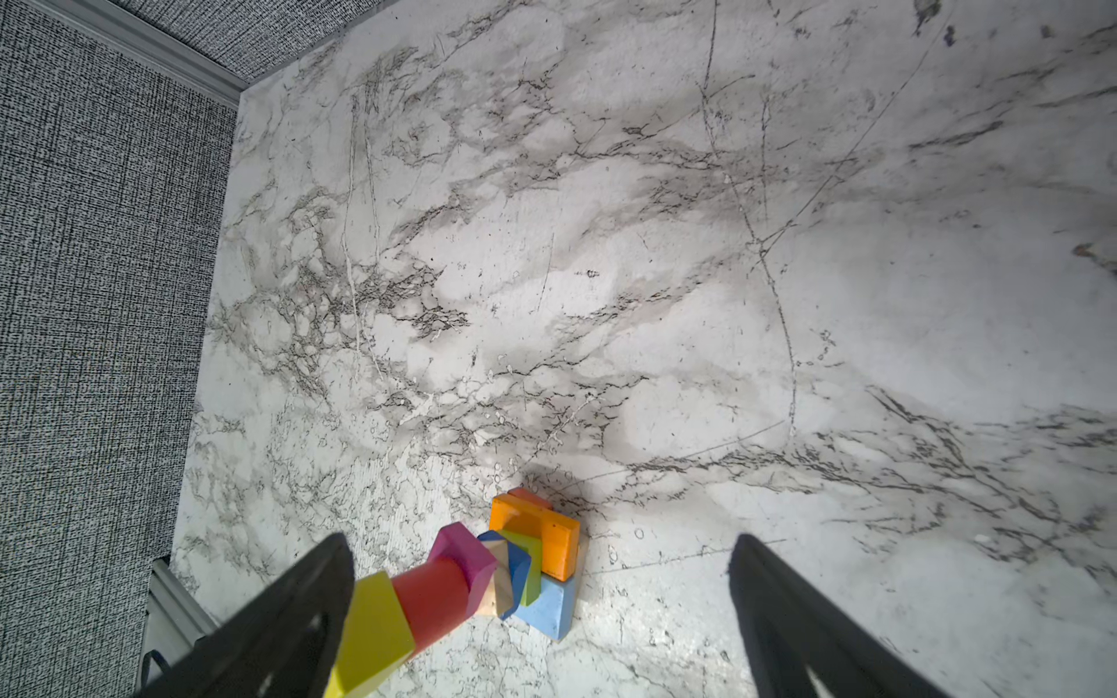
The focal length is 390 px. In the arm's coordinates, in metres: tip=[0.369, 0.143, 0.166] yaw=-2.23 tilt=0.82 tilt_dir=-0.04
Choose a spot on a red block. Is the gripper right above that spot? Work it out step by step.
Red block: at (432, 590)
Going straight down, the gripper lands at: (678, 471)
Error right in the image ≈ -0.083 m
Error up in the image ≈ -0.039 m
Image right, in the arm's axes = (cos(yaw), sin(yaw)) = (cos(-2.23), sin(-2.23)) = (-0.612, -0.790)
Image up, in the arm's axes = (-sin(yaw), cos(yaw)) = (0.790, -0.612)
Move = error right × image right + error up × image up = -0.083 × (-0.612, -0.790) + (-0.039) × (0.790, -0.612) = (0.020, 0.089) m
Goal = tip + move = (0.369, 0.143) + (0.020, 0.089) = (0.389, 0.232) m
Length of the move = √(0.020² + 0.089²) = 0.091 m
Lined up (within 0.02 m)? 0.091 ≥ 0.02, so no
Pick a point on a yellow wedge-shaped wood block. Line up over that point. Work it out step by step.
Yellow wedge-shaped wood block: at (378, 643)
Going straight down, the gripper lands at: (678, 471)
Error right in the image ≈ -0.077 m
Error up in the image ≈ -0.043 m
Image right, in the arm's axes = (cos(yaw), sin(yaw)) = (cos(-2.23), sin(-2.23)) = (-0.612, -0.790)
Image up, in the arm's axes = (-sin(yaw), cos(yaw)) = (0.790, -0.612)
Move = error right × image right + error up × image up = -0.077 × (-0.612, -0.790) + (-0.043) × (0.790, -0.612) = (0.013, 0.087) m
Goal = tip + move = (0.369, 0.143) + (0.013, 0.087) = (0.382, 0.230) m
Length of the move = √(0.013² + 0.087²) = 0.088 m
Lined up before the move (within 0.02 m)? 0.088 ≥ 0.02, so no
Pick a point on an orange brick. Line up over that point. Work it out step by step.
Orange brick: at (518, 517)
Going straight down, the gripper lands at: (678, 471)
Error right in the image ≈ -0.092 m
Error up in the image ≈ -0.028 m
Image right, in the arm's axes = (cos(yaw), sin(yaw)) = (cos(-2.23), sin(-2.23)) = (-0.612, -0.790)
Image up, in the arm's axes = (-sin(yaw), cos(yaw)) = (0.790, -0.612)
Move = error right × image right + error up × image up = -0.092 × (-0.612, -0.790) + (-0.028) × (0.790, -0.612) = (0.034, 0.090) m
Goal = tip + move = (0.369, 0.143) + (0.034, 0.090) = (0.403, 0.233) m
Length of the move = √(0.034² + 0.090²) = 0.096 m
Lined up before the move (within 0.02 m)? 0.096 ≥ 0.02, so no
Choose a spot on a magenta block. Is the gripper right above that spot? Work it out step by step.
Magenta block: at (455, 546)
Going straight down, the gripper lands at: (678, 471)
Error right in the image ≈ -0.089 m
Error up in the image ≈ -0.029 m
Image right, in the arm's axes = (cos(yaw), sin(yaw)) = (cos(-2.23), sin(-2.23)) = (-0.612, -0.790)
Image up, in the arm's axes = (-sin(yaw), cos(yaw)) = (0.790, -0.612)
Move = error right × image right + error up × image up = -0.089 × (-0.612, -0.790) + (-0.029) × (0.790, -0.612) = (0.032, 0.088) m
Goal = tip + move = (0.369, 0.143) + (0.032, 0.088) = (0.401, 0.231) m
Length of the move = √(0.032² + 0.088²) = 0.094 m
Lined up (within 0.02 m)? 0.094 ≥ 0.02, so no
